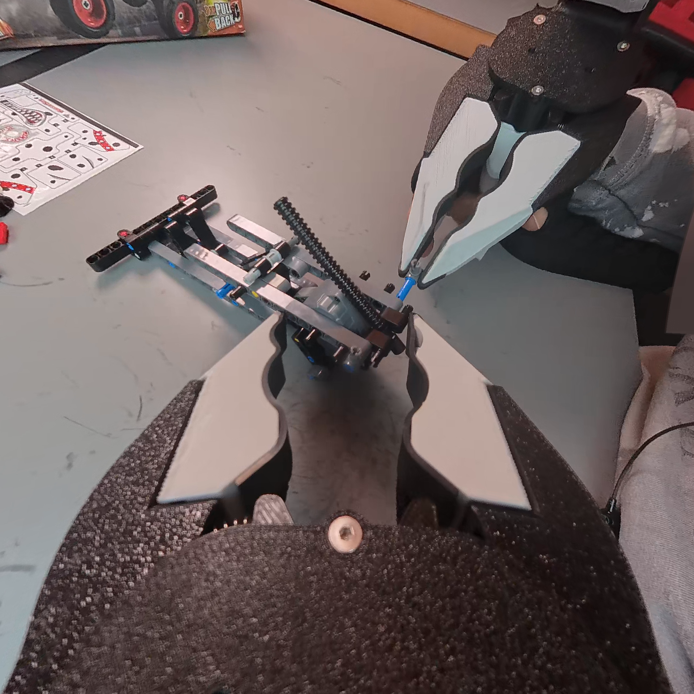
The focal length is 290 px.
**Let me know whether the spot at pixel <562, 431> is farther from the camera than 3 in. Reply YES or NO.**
YES

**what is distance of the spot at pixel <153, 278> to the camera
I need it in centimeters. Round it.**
20 cm, roughly.

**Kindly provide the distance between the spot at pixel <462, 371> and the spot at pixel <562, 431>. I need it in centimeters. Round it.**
That's roughly 15 cm.

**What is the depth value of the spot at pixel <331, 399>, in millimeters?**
It's about 178 mm away.

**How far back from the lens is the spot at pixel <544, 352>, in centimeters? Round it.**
22 cm, roughly.

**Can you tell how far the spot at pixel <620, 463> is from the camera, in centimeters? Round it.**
Around 18 cm.

